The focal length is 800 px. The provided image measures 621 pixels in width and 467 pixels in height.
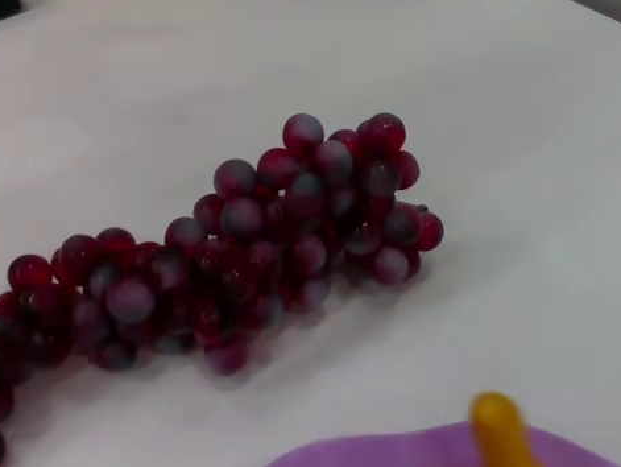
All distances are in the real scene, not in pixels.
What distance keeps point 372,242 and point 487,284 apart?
6.6 cm

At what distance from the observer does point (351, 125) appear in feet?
1.554

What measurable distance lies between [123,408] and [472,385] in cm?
14.7

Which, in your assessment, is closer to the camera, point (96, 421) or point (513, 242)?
point (96, 421)

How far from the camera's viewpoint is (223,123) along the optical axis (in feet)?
1.556

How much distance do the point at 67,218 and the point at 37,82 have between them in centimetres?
12.9

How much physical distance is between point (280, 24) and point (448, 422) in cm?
32.9

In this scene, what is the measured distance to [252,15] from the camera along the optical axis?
0.565 meters

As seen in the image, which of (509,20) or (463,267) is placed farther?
(509,20)

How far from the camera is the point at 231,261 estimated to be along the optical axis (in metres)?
0.326

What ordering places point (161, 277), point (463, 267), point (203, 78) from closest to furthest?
point (161, 277)
point (463, 267)
point (203, 78)

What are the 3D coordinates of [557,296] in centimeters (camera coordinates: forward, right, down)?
(37.7, 11.8, 3.0)

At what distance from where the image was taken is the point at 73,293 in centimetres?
34.0

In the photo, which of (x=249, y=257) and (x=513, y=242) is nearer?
(x=249, y=257)

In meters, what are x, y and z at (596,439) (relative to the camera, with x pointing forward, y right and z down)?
(0.321, 0.116, 0.084)

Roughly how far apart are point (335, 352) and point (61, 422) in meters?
0.116

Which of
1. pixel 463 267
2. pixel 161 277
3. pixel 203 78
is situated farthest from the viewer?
pixel 203 78

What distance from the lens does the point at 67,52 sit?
528mm

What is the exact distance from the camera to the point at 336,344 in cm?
35.6

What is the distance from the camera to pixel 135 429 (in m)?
0.327

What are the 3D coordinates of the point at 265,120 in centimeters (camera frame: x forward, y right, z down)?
(47.7, -2.7, -6.7)

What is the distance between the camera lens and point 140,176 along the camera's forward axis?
17.34 inches

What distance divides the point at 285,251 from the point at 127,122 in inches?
6.93
